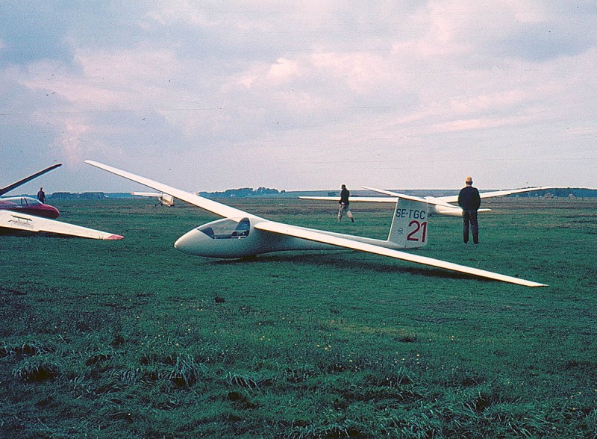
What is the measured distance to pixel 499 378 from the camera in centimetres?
493

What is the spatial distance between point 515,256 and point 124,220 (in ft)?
79.7

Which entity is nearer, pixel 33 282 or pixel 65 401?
pixel 65 401

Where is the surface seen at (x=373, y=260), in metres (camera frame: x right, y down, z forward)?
(2.21, 1.20, 14.38)

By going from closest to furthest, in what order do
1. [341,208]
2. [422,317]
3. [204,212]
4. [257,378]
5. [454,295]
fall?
[257,378] → [422,317] → [454,295] → [341,208] → [204,212]

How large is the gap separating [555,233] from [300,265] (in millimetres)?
15081

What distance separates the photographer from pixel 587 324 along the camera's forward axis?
7266mm

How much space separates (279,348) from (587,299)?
6.66 meters

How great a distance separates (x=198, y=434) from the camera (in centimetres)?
382

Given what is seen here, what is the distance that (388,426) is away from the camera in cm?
393

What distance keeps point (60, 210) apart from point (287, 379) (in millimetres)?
48883

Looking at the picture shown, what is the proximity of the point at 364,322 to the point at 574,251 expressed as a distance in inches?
477

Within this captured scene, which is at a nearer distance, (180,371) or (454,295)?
(180,371)

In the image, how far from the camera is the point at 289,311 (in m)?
7.80

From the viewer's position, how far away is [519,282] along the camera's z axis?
9.67m

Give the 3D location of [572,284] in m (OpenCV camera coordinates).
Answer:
(6.00, 1.41, 10.68)

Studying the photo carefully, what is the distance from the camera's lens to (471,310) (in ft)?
26.6

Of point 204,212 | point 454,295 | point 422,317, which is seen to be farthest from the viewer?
point 204,212

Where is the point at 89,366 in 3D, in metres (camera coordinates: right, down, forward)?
(-2.16, 1.52, 5.04)

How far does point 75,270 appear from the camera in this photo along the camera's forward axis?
11500mm

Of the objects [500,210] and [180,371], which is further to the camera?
[500,210]

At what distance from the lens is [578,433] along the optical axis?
12.5ft

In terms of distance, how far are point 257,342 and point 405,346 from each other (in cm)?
181
